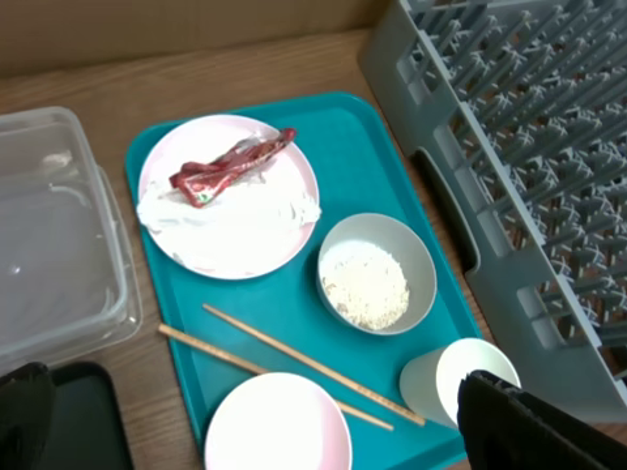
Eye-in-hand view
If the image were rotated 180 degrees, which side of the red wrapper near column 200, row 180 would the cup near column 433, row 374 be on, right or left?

left

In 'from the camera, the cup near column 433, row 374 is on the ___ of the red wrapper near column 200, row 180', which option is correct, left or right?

right

